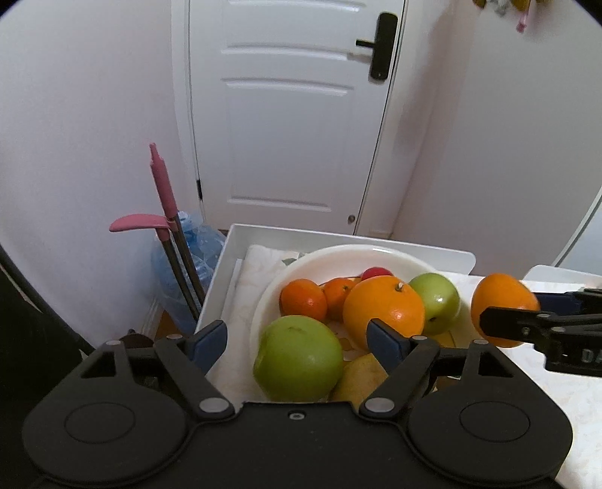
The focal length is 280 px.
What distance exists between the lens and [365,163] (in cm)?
110.4

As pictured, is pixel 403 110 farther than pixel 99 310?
Yes

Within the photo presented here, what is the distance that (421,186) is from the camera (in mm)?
1030

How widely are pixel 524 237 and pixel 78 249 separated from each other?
1.046m

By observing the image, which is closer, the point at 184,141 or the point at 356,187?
the point at 184,141

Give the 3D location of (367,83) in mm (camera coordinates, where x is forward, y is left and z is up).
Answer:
(853, -254, 649)

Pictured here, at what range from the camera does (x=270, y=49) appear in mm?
780

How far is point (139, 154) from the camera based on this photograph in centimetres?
76.8

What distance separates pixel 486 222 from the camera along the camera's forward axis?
1.992ft

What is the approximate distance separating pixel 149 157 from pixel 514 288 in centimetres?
103.3

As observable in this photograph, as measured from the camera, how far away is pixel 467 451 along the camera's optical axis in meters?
0.039

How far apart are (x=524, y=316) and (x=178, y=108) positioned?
1195 millimetres

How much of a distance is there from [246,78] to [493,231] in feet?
3.116

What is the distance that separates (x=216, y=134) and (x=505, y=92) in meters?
1.035

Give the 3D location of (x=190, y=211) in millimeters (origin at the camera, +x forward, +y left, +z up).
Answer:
(1297, 527, 243)

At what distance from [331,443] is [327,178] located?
3.922ft

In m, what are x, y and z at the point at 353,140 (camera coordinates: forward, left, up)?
(1.031, -0.222, 0.481)

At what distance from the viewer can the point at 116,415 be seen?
0.049m

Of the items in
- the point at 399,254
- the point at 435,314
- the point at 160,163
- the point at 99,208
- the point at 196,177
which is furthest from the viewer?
the point at 196,177

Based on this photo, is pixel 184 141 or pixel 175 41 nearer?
pixel 175 41

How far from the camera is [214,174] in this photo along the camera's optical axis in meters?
1.175

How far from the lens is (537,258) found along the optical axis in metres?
0.415

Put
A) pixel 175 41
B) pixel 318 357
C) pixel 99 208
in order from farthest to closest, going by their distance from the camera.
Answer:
pixel 175 41 > pixel 99 208 > pixel 318 357
